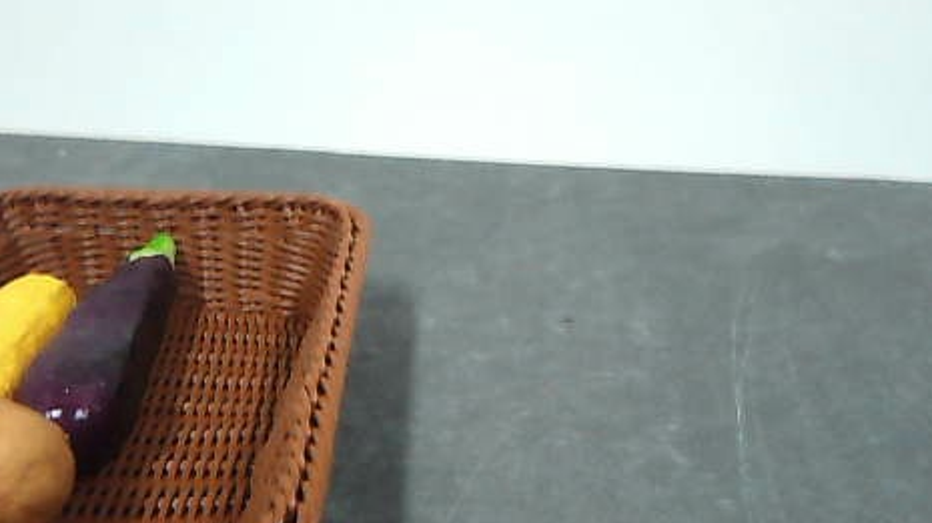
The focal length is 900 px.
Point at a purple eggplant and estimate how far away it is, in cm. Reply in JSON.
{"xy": [85, 379], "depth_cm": 33.0}
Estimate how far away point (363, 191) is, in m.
0.648
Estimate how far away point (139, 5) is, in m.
0.662
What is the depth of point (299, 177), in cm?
66.5
